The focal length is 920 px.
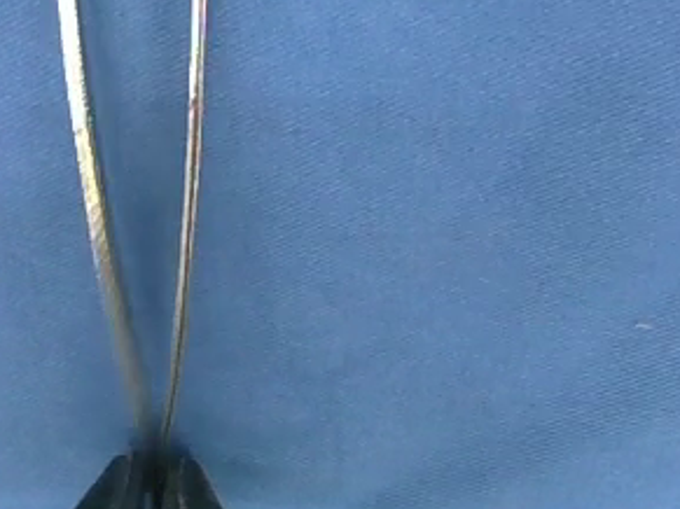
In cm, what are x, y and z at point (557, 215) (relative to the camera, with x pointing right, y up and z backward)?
(2.9, 0.5, -13.1)

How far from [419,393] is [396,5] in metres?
0.057

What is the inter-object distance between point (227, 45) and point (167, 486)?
0.198ft

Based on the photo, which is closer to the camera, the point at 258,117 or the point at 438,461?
the point at 258,117

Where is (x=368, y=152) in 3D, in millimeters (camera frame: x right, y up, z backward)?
(3, 13, -126)

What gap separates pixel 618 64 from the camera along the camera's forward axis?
0.402 ft

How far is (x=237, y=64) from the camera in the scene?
11.9 cm

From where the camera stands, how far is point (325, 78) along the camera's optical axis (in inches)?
4.76

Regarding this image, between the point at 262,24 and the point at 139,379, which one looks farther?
the point at 139,379

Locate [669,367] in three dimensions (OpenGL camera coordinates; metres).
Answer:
(0.048, -0.017, -0.142)

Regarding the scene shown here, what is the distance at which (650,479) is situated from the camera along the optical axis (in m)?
0.151

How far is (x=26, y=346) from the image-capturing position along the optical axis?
13.5 centimetres

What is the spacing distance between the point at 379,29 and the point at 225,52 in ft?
0.063

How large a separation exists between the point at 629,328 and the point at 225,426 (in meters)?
0.062

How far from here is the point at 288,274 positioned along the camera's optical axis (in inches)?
5.22

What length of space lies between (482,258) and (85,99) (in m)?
0.059

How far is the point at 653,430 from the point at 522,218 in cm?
4.3

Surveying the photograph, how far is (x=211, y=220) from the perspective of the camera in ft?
0.421

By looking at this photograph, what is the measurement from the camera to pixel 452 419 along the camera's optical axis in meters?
0.144

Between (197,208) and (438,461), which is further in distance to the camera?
(438,461)

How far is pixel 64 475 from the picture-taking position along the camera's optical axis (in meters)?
0.146
